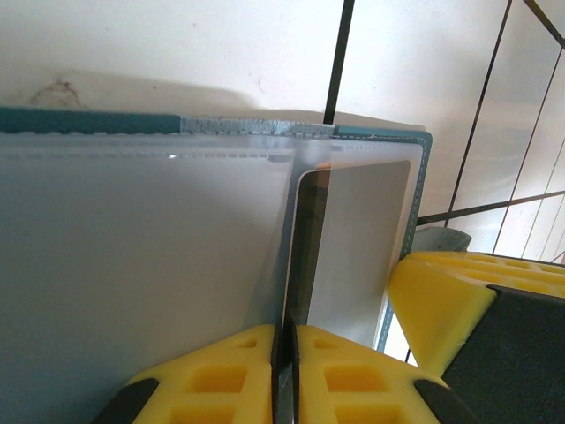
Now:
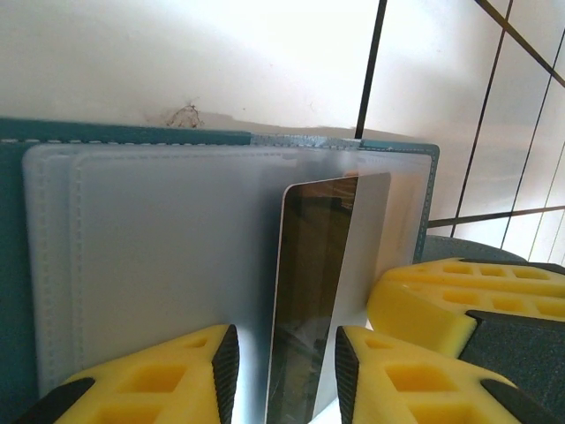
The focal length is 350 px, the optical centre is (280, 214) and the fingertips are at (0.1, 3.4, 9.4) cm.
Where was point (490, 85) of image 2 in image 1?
[494, 57]
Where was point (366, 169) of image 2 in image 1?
[343, 160]
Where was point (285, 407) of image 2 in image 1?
out of view
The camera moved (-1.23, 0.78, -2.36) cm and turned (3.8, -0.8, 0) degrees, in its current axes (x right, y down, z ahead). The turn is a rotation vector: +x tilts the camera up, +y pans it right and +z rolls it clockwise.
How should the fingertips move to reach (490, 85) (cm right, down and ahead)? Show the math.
In image 1: (494, 57)
Lens distortion: small
Without the rotation = (494, 57) rotated by (-3.8, 0.8, 0) degrees = (495, 83)
Disparity in x = 495 − 490 = 5 px, too small to triangulate
Estimated depth ≈ 17.6 cm
Right of the camera ≈ 10.7 cm
Down from the camera ≈ -6.6 cm
Offset = (right, down, depth) − fingertips = (10.7, -6.6, 17.6) − (0.1, 3.4, 9.4) = (10.6, -10.0, 8.2) cm
Between the fingers? no
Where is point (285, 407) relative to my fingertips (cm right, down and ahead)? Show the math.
In image 1: out of view, so can't triangulate
Estimated depth ≈ 11.0 cm
Right of the camera = (x − centre x) × depth ÷ focal length = (285 − 280) × 11.0 ÷ 350 = 0.2 cm
Down from the camera = (y − centre y) × depth ÷ focal length = (407 − 214) × 11.0 ÷ 350 = 6.1 cm
Offset = (right, down, depth) − fingertips = (0.2, 6.1, 11.0) − (0.1, 3.4, 9.4) = (0.1, 2.7, 1.6) cm
Between the fingers? no
